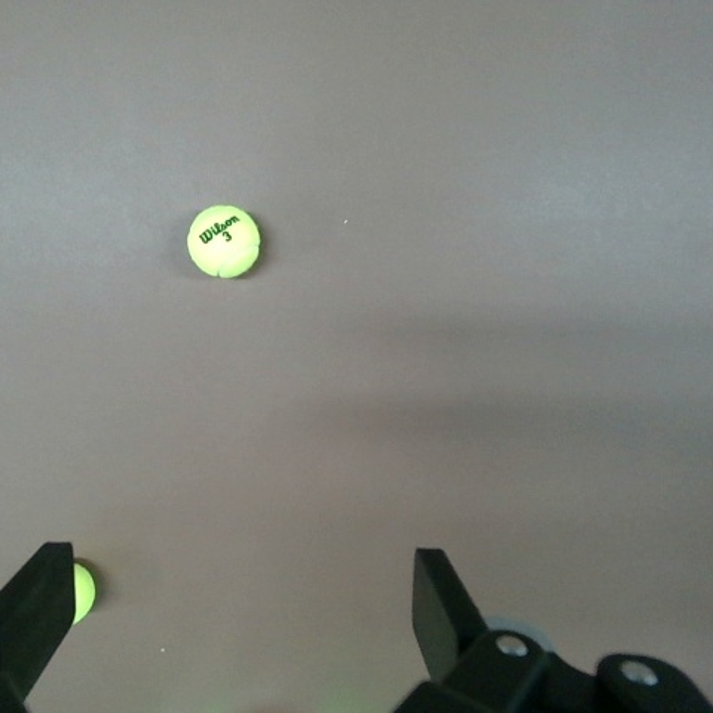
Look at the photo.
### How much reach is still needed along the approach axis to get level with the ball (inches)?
Around 14.9 inches.

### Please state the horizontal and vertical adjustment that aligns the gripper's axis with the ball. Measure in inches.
Left: 1.7 inches, up: 5.5 inches.

